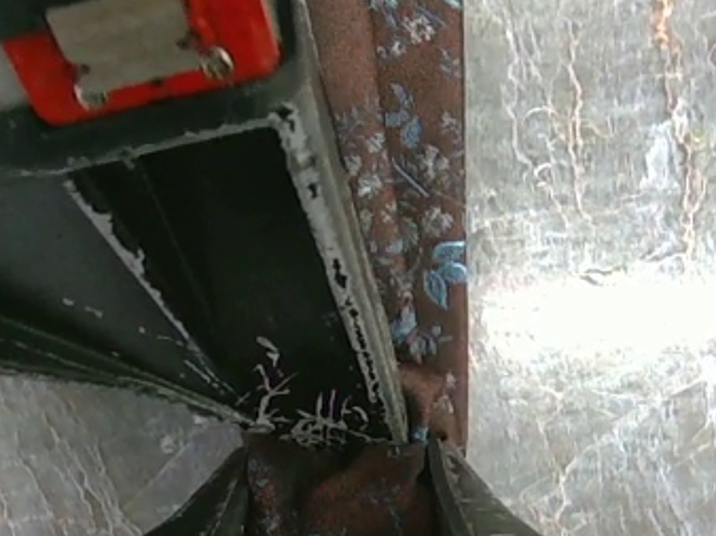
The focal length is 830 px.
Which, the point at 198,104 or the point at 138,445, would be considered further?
the point at 138,445

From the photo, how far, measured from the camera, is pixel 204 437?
15.5 cm

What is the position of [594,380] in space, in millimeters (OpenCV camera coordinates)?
(44, 21, 152)

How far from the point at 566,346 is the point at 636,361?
0.53 inches

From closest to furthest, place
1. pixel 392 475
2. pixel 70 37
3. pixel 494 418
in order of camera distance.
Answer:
1. pixel 70 37
2. pixel 392 475
3. pixel 494 418

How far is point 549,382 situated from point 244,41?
101mm

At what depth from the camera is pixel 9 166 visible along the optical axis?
7.3cm

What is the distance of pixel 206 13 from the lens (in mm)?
69

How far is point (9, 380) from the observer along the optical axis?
0.502 ft

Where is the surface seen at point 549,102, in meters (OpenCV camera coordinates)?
(0.032, -0.027, 0.141)

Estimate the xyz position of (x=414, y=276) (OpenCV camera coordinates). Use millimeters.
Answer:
(10, 2, 147)

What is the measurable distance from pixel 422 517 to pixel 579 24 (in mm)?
83

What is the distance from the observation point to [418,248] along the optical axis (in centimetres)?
14.6

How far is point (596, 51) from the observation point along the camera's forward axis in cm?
13.9

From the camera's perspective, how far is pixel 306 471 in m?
0.126

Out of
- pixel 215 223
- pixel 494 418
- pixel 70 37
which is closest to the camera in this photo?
pixel 70 37

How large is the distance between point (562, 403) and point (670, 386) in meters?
0.020

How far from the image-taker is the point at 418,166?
0.143 metres

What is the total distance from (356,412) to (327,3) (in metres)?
0.062

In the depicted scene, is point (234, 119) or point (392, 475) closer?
point (234, 119)

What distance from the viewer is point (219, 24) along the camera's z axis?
0.070m

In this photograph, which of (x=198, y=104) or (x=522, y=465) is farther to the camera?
(x=522, y=465)
